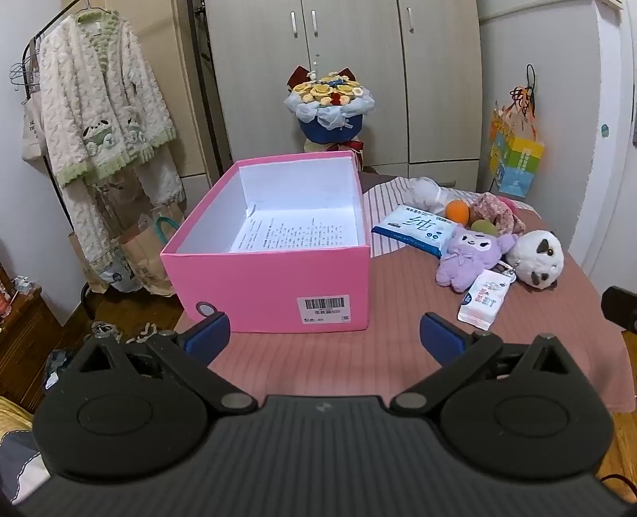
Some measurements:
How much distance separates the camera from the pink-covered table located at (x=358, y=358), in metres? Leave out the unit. 0.275
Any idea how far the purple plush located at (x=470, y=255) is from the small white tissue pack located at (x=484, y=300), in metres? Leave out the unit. 0.069
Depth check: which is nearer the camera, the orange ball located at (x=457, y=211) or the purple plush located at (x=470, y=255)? purple plush
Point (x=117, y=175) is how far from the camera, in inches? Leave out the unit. 44.3
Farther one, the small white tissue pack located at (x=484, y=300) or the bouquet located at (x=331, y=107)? bouquet
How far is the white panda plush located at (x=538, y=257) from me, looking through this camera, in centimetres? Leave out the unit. 28.6
